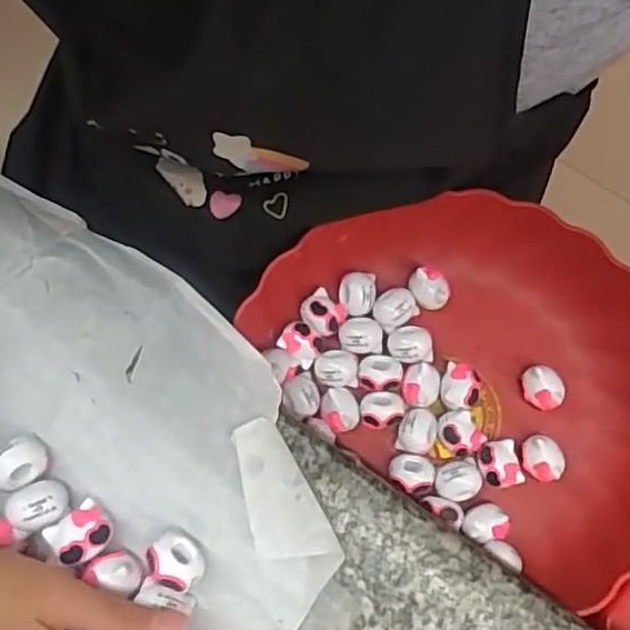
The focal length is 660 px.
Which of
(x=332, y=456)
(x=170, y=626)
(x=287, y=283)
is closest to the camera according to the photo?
(x=170, y=626)

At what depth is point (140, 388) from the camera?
31.1cm

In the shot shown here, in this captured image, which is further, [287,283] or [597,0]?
[287,283]

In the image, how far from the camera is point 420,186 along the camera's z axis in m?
0.347

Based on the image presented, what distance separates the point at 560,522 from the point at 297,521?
162 mm

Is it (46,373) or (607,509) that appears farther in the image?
(607,509)

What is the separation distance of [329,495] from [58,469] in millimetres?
126

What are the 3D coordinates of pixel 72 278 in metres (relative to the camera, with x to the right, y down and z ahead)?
(-0.119, -0.018, 0.327)

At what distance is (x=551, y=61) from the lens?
9.53 inches

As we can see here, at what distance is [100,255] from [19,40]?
3.991 feet

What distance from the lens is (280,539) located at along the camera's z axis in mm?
286

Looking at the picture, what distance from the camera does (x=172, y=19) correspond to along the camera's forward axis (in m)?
0.241

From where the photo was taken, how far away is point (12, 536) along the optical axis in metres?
0.287

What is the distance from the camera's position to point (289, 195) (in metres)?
0.349

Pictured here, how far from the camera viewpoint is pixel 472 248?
1.303ft

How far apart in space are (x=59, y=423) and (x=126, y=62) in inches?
6.44

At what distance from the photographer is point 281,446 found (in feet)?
0.993

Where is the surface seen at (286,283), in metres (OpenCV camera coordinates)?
(-0.017, -0.018, 0.385)

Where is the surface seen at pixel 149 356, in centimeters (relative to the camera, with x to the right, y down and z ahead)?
(-7.9, 2.0, 31.4)

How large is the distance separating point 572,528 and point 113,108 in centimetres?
31.6

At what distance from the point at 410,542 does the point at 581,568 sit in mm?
113

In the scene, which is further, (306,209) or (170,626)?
(306,209)

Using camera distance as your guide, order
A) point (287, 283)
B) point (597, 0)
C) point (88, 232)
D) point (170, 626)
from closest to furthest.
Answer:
point (597, 0) → point (170, 626) → point (88, 232) → point (287, 283)
